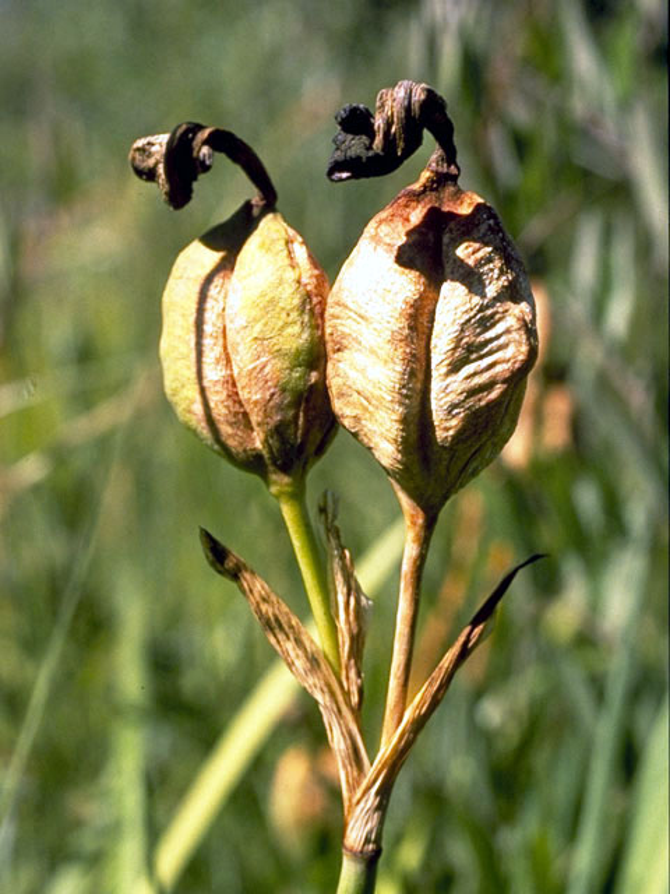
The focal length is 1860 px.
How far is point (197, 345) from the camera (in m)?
0.214
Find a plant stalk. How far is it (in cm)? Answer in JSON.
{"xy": [406, 611], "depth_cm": 20.6}
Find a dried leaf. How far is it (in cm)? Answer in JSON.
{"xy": [415, 724], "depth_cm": 20.5}
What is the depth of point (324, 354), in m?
0.209
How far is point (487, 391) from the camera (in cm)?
20.1
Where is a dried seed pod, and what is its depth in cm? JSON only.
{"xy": [427, 312], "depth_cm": 19.9}
